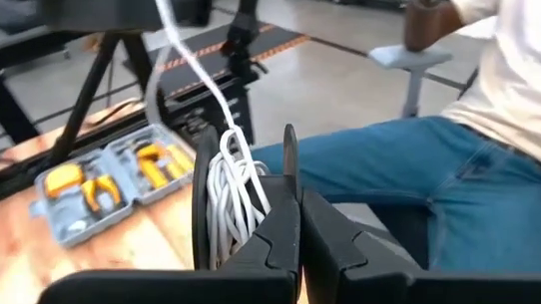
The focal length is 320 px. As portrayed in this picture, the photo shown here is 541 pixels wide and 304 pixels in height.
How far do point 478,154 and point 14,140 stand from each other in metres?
1.225

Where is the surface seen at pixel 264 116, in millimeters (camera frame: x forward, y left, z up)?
(2042, 41, 226)

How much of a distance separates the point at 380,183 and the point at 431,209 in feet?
0.389

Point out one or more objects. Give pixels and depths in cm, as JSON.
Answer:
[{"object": "black reel", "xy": [201, 208], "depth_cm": 11.5}]

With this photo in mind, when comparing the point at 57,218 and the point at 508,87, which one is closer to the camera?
the point at 57,218

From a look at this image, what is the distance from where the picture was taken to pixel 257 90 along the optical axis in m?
2.312

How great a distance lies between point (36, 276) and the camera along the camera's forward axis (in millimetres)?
470

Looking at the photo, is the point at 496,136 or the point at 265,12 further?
the point at 265,12

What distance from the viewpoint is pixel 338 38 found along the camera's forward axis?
2.881 metres

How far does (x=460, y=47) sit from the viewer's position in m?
2.459

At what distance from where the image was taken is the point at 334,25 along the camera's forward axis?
10.284 feet

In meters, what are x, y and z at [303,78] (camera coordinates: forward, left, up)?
(2.373, -0.244, 0.541)

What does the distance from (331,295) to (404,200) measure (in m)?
0.712

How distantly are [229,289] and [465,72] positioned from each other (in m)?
2.567

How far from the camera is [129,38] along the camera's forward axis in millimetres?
621

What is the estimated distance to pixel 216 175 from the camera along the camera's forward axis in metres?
0.124

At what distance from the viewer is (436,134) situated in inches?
28.86

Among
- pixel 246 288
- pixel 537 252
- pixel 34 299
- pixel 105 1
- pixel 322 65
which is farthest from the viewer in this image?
pixel 322 65
